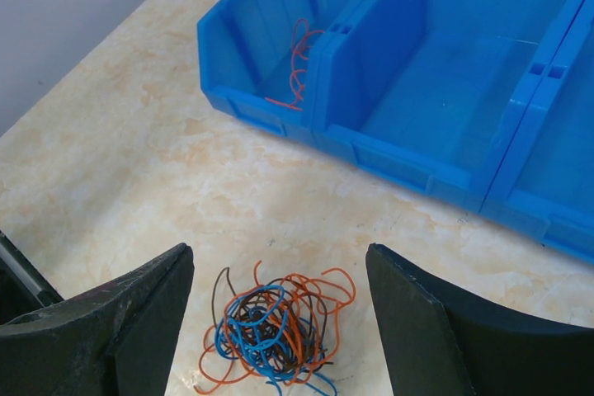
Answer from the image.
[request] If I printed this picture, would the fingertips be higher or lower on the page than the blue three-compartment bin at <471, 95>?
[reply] Lower.
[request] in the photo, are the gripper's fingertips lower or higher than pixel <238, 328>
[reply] Higher.
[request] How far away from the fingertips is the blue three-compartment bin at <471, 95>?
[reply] 30.8 centimeters.
